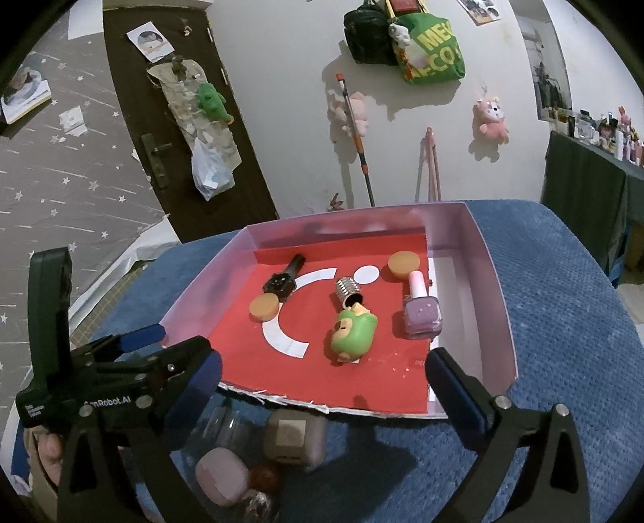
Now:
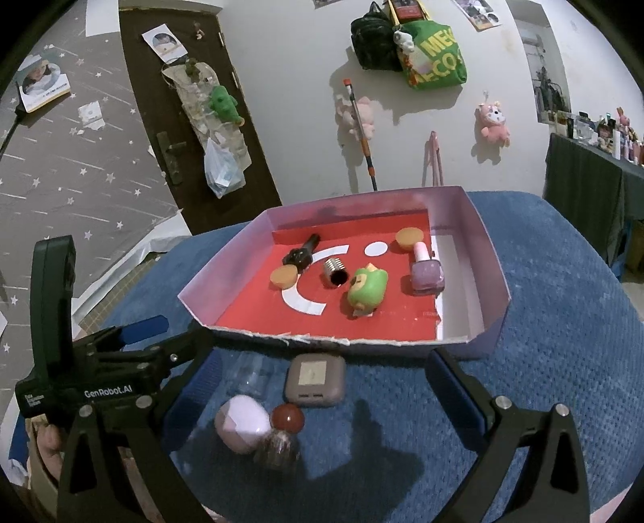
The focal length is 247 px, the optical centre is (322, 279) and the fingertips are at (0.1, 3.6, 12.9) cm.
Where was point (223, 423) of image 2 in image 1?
[203, 474]
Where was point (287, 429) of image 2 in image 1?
[265, 489]
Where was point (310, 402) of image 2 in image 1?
[288, 463]
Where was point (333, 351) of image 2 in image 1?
[313, 411]
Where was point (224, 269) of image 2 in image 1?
[204, 292]
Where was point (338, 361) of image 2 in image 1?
[318, 421]
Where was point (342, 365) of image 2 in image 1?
[323, 425]
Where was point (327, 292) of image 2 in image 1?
[311, 329]
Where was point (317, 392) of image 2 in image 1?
[295, 454]
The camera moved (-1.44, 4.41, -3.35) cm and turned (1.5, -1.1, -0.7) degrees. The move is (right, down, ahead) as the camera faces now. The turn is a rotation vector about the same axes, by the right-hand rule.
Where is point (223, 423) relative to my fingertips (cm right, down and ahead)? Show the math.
Same point in image 1: (203, 474)
Lens distortion: too large to triangulate
Depth ≈ 16.3 cm
Right of the camera ≈ -8.0 cm
Down from the camera ≈ 11.7 cm
Offset = (right, down, depth) - fingertips = (-8.0, 11.7, 16.3) - (0.1, 3.6, 12.9) = (-8.1, 8.1, 3.4) cm
Would closing now pinch that exact spot? no
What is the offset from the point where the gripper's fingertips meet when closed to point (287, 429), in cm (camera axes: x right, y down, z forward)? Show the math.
Same point in image 1: (265, 489)
Lens distortion: too large to triangulate
Depth ≈ 15.3 cm
Right of the camera ≈ -2.5 cm
Down from the camera ≈ 10.9 cm
Offset = (right, down, depth) - fingertips = (-2.5, 10.9, 15.3) - (0.1, 3.6, 12.9) = (-2.6, 7.3, 2.4) cm
Would closing now pinch that exact spot? no
